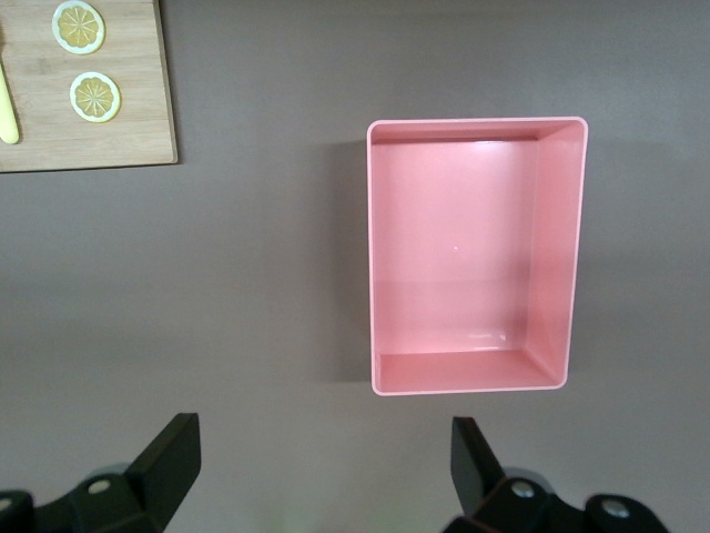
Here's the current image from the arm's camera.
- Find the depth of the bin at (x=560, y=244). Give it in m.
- 0.522 metres
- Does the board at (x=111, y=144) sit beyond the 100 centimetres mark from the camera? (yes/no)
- no
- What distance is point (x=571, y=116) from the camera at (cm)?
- 55.5 centimetres
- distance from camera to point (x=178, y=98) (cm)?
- 54.1 centimetres
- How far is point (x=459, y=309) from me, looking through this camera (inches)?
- 23.9 inches
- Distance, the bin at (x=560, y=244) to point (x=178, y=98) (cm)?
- 51.1 centimetres
